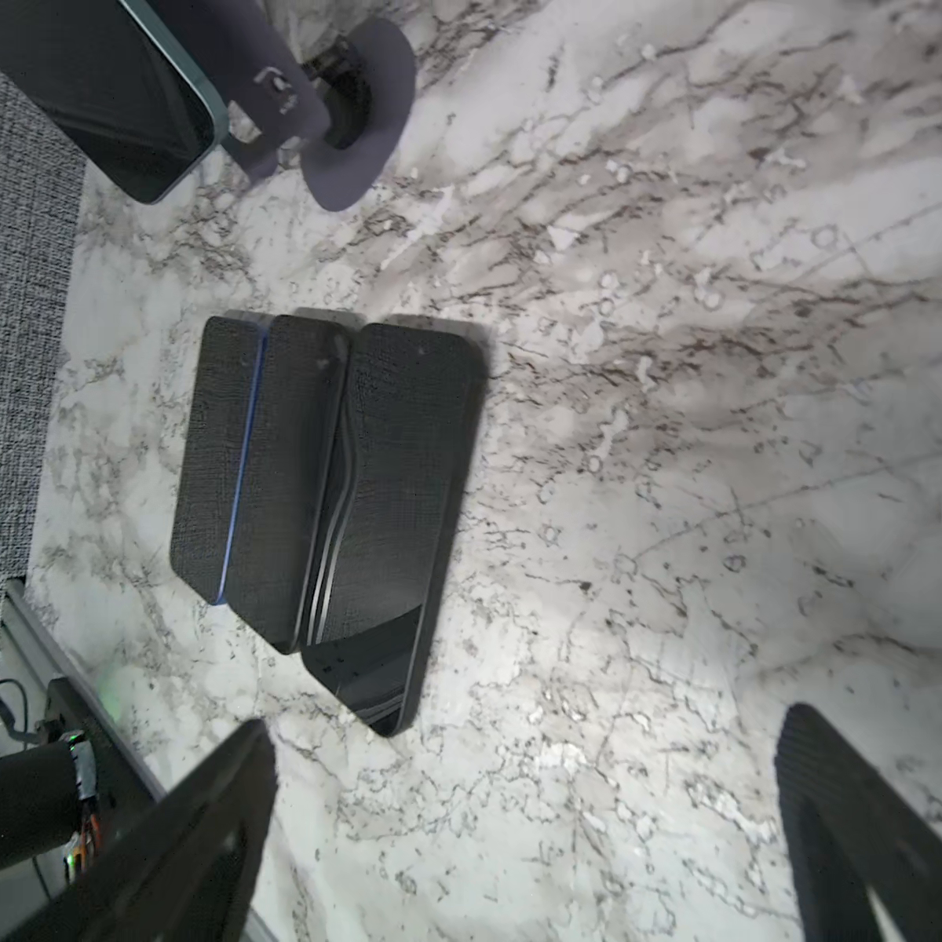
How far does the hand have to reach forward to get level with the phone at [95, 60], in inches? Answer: 5.9 in
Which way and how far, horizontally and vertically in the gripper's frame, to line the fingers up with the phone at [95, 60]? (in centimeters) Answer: left by 13.0 cm, up by 11.8 cm
